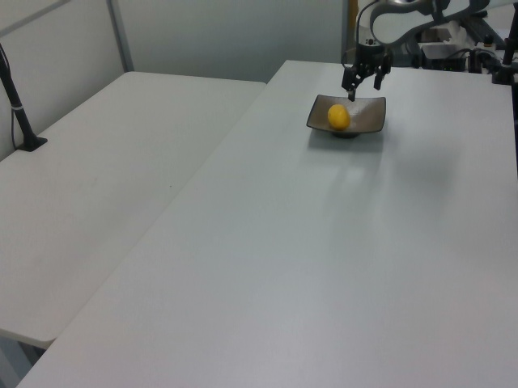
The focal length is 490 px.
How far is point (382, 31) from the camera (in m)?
1.086
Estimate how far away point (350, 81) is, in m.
1.302
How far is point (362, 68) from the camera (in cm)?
129.8
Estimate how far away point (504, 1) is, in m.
0.968
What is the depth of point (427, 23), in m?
1.034
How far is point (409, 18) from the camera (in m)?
1.045
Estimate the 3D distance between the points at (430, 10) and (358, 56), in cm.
28.4
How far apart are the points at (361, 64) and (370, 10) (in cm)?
15.4
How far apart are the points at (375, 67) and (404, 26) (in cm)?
25.6
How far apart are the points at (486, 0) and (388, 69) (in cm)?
40.9
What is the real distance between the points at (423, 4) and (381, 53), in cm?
25.2
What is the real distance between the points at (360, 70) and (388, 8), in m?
0.248
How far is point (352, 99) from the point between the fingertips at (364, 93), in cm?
5.1
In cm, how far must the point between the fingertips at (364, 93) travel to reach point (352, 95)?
5.5
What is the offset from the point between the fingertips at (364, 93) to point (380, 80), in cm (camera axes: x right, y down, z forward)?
4.2, -3.3, -1.4
